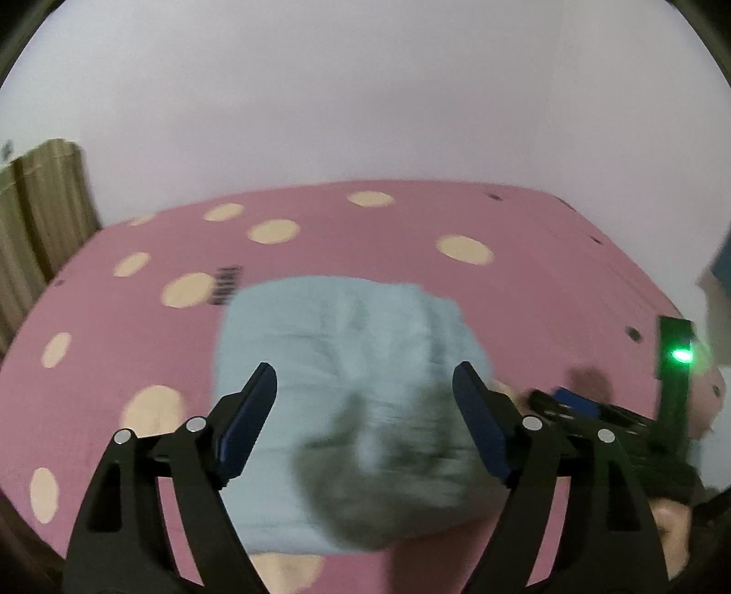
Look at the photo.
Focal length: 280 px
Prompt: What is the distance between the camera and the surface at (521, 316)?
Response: Roughly 388mm.

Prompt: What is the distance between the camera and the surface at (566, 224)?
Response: Roughly 670mm.

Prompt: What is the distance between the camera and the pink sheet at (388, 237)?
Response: Roughly 556mm.

